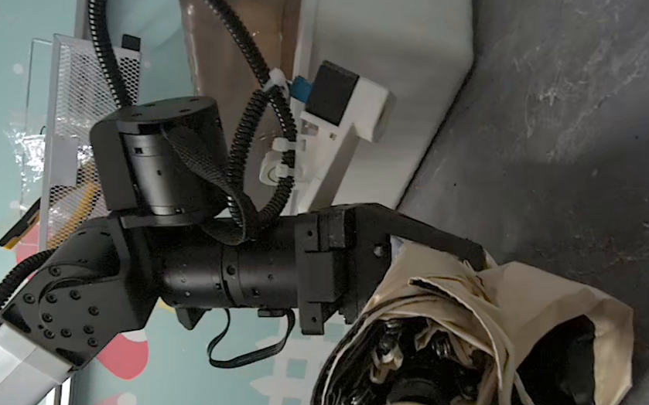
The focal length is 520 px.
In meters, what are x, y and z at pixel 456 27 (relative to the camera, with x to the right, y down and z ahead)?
(0.106, -0.128, 0.409)

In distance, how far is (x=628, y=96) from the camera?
0.678ft

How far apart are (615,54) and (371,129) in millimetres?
141

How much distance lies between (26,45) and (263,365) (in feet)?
1.724

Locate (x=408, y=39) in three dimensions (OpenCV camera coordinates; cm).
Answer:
(6.6, -11.4, 39.8)

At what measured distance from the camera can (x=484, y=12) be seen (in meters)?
0.410

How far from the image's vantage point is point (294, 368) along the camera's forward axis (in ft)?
2.682

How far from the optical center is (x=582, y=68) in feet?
0.814

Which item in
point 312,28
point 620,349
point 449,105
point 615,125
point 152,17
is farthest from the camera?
point 152,17

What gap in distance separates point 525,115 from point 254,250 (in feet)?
0.605

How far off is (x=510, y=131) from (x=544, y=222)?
8.1 centimetres

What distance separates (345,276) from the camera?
313 mm

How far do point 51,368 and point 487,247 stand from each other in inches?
11.79

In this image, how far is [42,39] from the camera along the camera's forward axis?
76.7cm

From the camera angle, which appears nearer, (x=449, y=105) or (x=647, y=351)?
(x=647, y=351)

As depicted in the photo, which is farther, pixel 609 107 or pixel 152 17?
pixel 152 17

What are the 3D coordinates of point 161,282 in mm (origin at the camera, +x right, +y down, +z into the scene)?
(-103, 50, 351)

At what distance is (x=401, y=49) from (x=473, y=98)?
67 mm

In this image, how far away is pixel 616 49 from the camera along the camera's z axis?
0.728ft

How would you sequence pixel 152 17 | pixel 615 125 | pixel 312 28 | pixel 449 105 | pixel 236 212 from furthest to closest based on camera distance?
pixel 152 17 → pixel 449 105 → pixel 312 28 → pixel 236 212 → pixel 615 125

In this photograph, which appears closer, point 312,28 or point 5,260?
point 312,28

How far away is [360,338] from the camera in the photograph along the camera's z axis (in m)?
0.168

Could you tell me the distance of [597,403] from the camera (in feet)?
0.581
